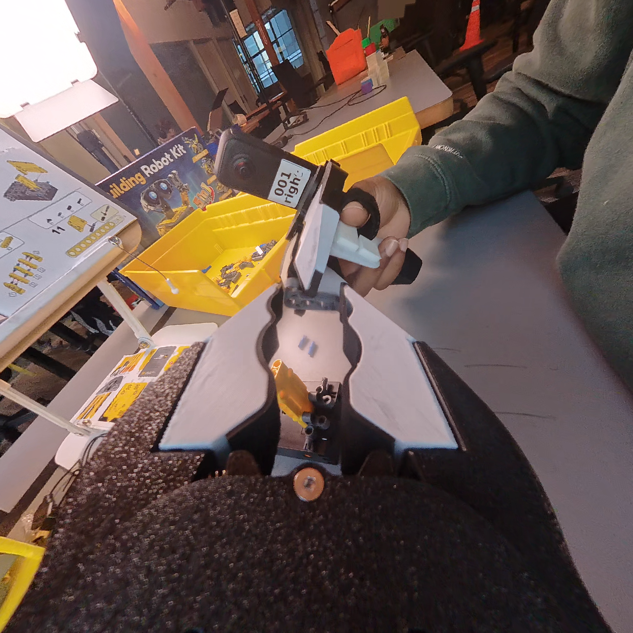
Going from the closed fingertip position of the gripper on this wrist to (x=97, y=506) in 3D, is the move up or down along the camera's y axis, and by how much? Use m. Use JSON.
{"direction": "down", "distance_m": 0.052}

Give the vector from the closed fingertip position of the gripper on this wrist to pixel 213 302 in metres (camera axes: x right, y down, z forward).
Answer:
(-0.150, -0.006, 0.234)

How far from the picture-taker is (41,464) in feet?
1.167

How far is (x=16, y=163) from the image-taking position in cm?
29.8

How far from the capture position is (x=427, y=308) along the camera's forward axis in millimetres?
263

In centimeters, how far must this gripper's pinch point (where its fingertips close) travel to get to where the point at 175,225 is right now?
52.4

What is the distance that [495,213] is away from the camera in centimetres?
31.8

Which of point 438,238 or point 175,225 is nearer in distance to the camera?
point 438,238

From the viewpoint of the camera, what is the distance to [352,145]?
0.544m

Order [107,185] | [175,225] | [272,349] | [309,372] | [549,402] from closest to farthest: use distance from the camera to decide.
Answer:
1. [272,349]
2. [549,402]
3. [309,372]
4. [107,185]
5. [175,225]

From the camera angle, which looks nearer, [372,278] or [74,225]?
[372,278]

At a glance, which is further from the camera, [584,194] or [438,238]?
[438,238]

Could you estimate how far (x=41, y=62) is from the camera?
477 millimetres

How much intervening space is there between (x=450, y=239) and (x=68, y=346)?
10.630 ft

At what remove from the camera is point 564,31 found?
225mm

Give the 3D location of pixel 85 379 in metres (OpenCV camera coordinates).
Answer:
(-0.413, 0.113, 0.474)

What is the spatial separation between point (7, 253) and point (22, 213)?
0.177 ft

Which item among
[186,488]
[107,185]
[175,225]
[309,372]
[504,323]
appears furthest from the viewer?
[175,225]

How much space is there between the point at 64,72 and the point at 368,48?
2.987ft

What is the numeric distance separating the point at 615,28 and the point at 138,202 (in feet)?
2.058

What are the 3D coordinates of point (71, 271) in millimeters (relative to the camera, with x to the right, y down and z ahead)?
(-250, -46, 272)

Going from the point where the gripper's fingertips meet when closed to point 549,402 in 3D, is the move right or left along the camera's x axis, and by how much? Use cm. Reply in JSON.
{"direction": "right", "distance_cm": 15.0}

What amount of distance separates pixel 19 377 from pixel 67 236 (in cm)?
341.4

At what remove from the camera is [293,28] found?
4.898 meters

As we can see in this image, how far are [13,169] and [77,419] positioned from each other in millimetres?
325

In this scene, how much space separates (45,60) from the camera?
0.479 meters

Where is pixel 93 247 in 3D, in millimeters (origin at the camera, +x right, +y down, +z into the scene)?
(-257, -79, 306)
